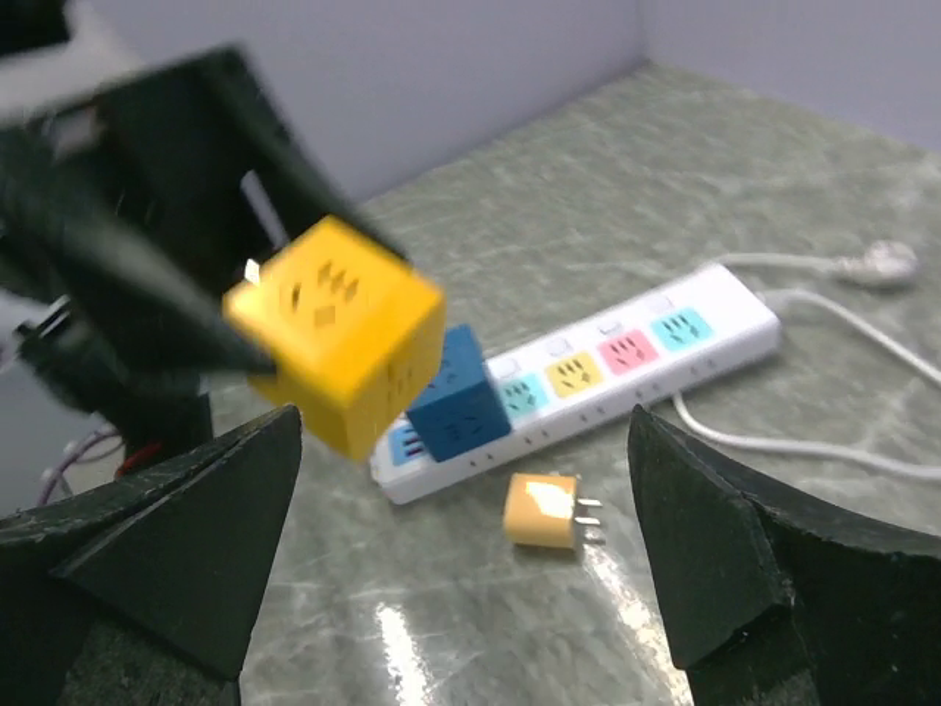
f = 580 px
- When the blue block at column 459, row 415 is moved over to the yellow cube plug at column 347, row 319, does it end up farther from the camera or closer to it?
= closer
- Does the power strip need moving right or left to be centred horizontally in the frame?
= left
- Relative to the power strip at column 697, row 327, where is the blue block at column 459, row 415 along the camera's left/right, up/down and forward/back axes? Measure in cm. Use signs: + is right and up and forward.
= -16.8, -5.8, -4.0
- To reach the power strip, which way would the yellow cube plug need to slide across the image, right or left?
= right
